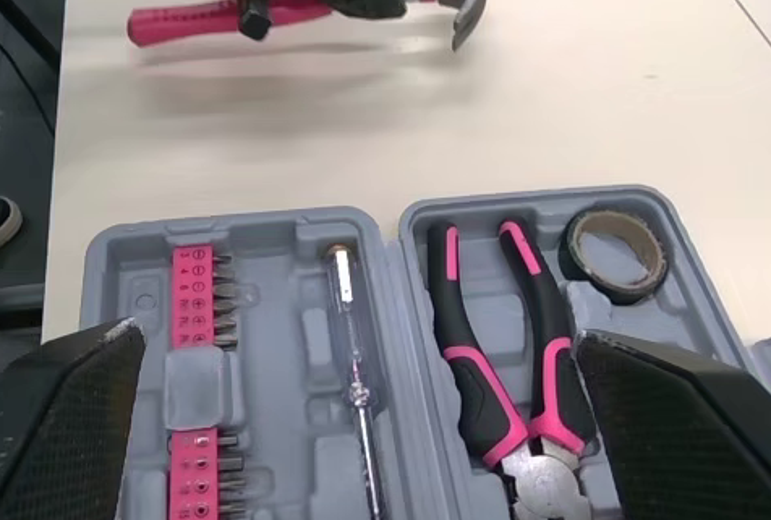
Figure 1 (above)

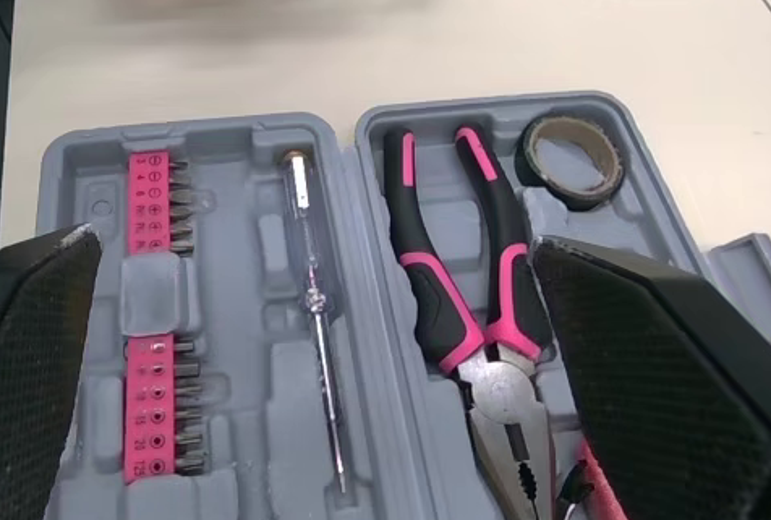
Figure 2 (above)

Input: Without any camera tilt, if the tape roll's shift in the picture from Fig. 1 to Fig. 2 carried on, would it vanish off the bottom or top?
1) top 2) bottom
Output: 1
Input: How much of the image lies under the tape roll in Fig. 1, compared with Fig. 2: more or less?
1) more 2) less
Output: 2
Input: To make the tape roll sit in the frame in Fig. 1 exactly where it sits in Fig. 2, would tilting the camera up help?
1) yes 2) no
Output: 2
